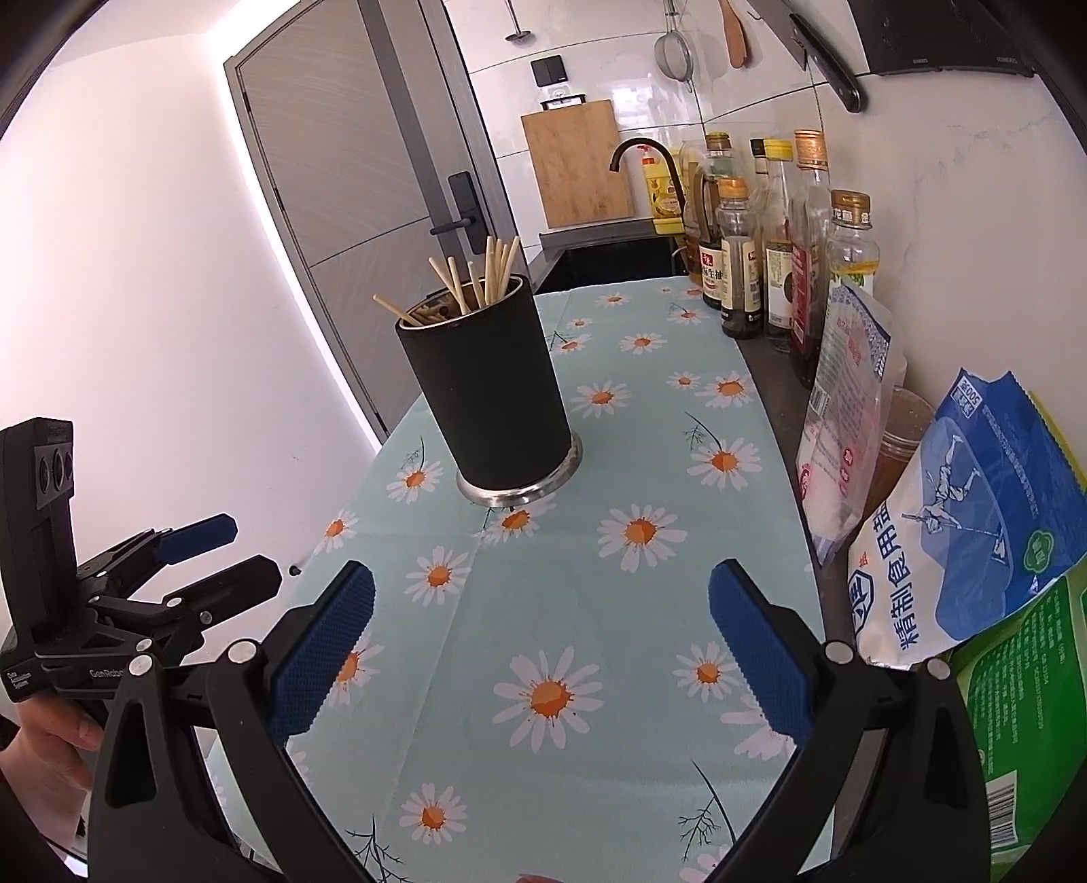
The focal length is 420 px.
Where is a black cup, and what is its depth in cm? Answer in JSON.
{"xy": [484, 372], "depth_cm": 28.2}
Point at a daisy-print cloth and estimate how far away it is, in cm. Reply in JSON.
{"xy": [541, 703], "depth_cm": 20.9}
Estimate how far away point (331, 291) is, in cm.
140.7
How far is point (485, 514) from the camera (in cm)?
34.5
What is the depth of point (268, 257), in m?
1.256
